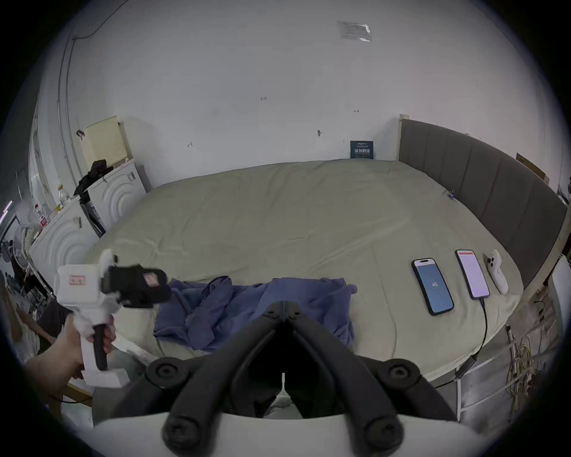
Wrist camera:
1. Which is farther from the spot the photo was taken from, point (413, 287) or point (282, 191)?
Point (282, 191)
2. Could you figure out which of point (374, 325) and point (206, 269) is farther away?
Point (206, 269)
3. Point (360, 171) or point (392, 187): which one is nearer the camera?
Point (392, 187)
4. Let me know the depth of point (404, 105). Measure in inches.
31.2 in
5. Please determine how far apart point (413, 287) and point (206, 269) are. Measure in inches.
19.9 in
